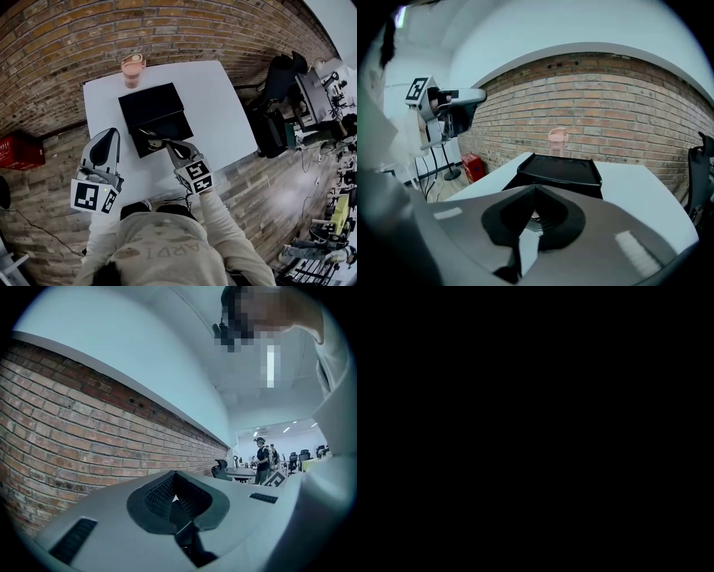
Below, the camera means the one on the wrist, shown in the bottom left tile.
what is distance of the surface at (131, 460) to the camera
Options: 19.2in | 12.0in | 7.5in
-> 19.2in
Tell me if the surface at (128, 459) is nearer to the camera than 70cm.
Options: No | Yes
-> Yes
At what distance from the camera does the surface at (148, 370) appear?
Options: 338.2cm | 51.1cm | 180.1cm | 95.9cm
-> 51.1cm
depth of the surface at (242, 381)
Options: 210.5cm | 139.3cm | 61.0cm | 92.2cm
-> 210.5cm
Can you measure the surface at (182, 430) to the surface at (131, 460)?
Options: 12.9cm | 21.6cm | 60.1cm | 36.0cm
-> 60.1cm
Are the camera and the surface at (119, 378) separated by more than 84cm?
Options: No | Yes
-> No
